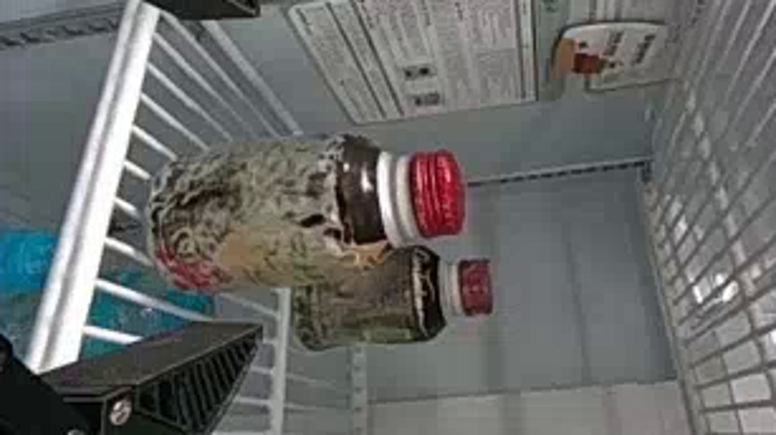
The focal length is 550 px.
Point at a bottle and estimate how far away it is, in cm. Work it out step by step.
Position in the image: (279, 213)
Edges: (148, 224), (463, 197)
Size in the image = sqrt((463 - 148)^2 + (224 - 197)^2) = 316 px
True size: about 13.0 cm
Distance = focal length * true size / size in the image = 550 * 13.0 / 316 = 22.6 cm
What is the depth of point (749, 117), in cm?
28.5
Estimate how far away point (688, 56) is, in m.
0.352
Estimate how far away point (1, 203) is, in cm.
46.2
